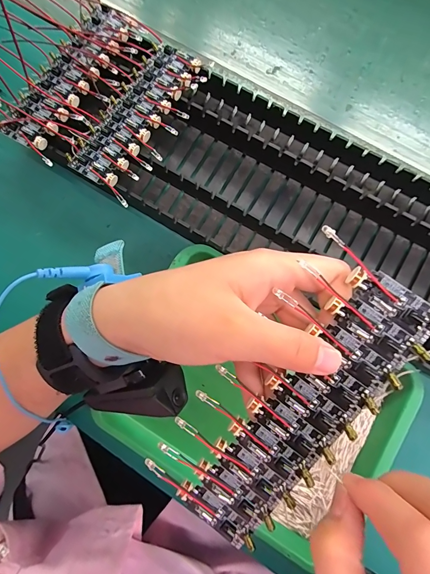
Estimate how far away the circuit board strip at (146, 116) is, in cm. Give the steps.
Opposite edges: (196, 58), (100, 185)
Actual span ≈ 13.2 cm
Apparent span = √((196 − 100)² + (185 − 58)²) = 159 px
Focal length ≈ 320 px
Distance from the camera = focal length × actual span / apparent span = 320 × 13.2 / 159 = 26.6 cm
